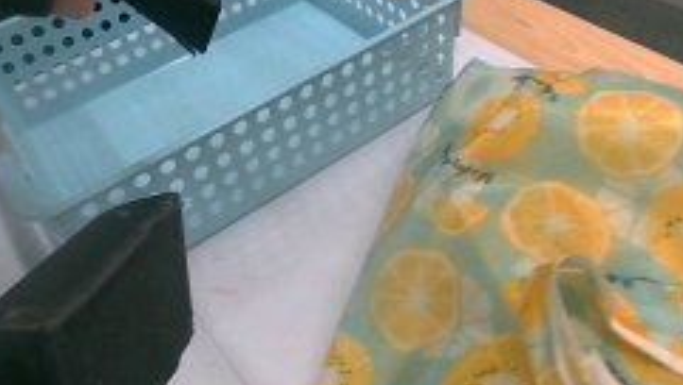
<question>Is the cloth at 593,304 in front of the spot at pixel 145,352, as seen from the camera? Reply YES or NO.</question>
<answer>NO</answer>
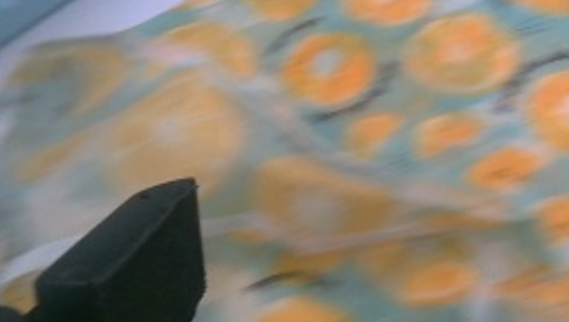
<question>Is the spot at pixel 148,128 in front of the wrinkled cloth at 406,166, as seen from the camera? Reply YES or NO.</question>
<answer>NO</answer>
